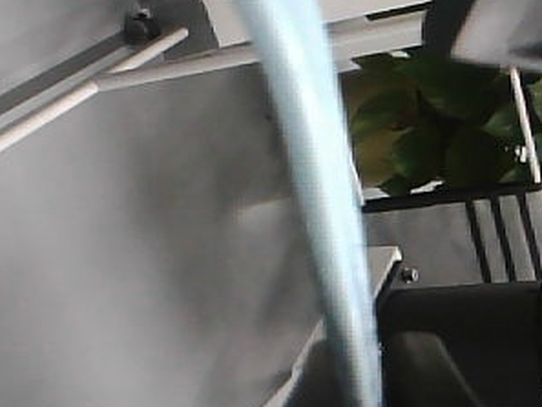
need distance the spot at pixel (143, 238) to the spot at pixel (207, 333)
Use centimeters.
Approximately 28.5 centimeters.

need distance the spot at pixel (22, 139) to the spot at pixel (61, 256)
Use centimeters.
Approximately 20.2 centimeters.

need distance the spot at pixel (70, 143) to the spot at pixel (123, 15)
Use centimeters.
Approximately 29.9 centimeters.

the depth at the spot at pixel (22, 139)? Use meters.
I'd say 1.471 meters.

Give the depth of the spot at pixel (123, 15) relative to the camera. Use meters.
Its depth is about 1.720 meters.

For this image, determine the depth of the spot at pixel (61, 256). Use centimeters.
Around 153.3 centimeters.

